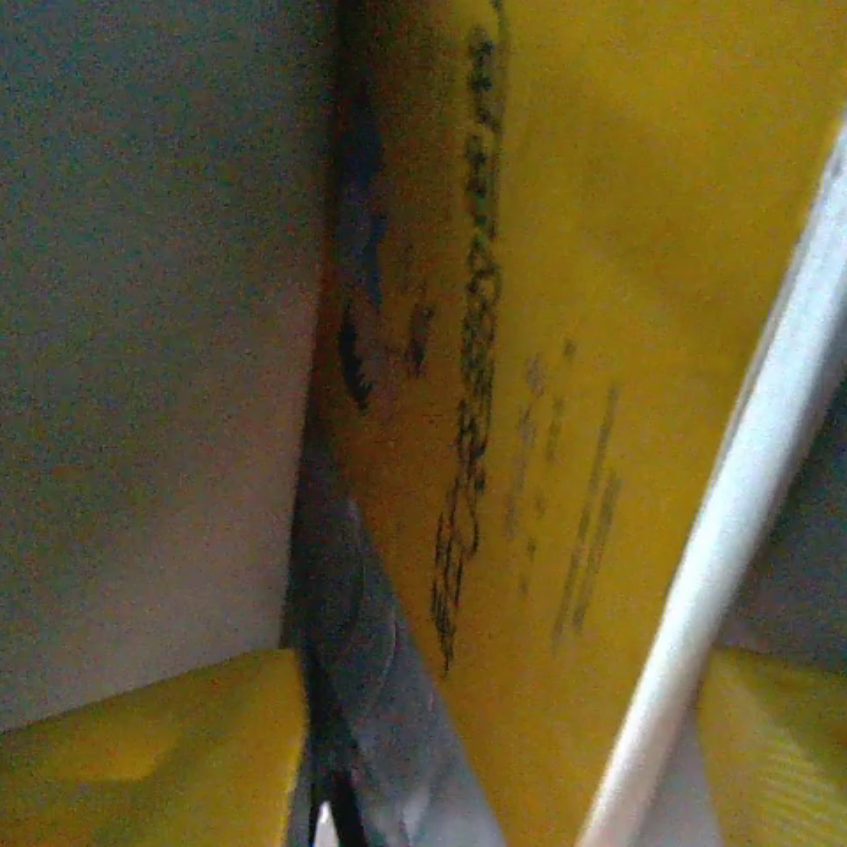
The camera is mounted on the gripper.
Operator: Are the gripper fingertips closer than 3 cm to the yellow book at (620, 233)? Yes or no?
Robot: no
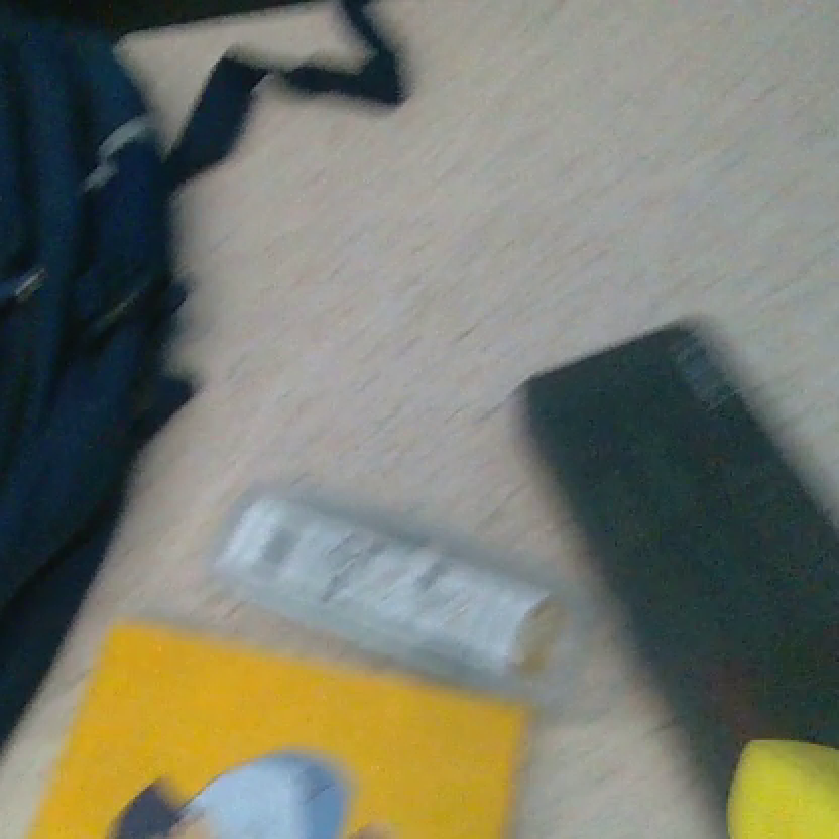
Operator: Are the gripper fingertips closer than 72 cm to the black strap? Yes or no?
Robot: yes
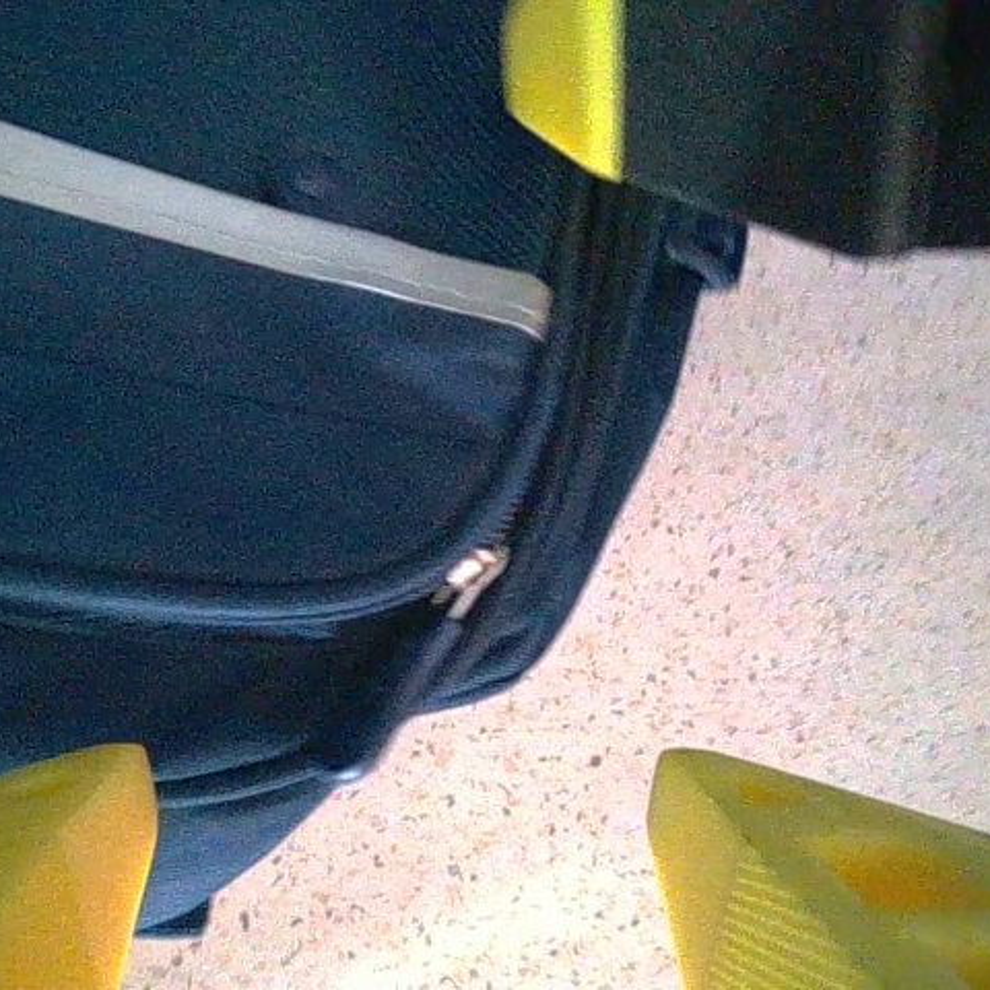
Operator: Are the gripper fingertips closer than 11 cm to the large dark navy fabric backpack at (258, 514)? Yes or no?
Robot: yes
